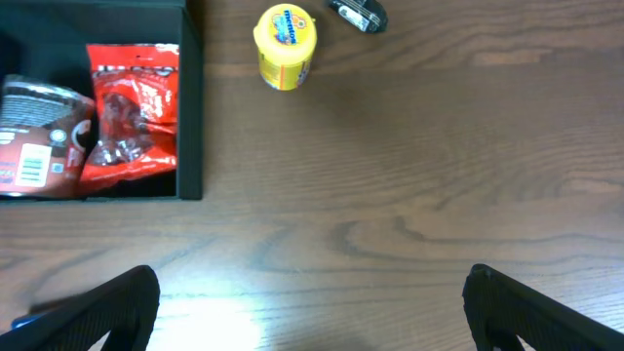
Tell me if the red snack bag near (133,68) is further right than the fingers. -> No
Looking down the gripper's axis, how far ahead of the tips is the red snack bag near (133,68)? A rough figure will do. -> 0.26 m
how far to the can near (285,30) from the fingertips
A rough figure will do. -> 0.25 m
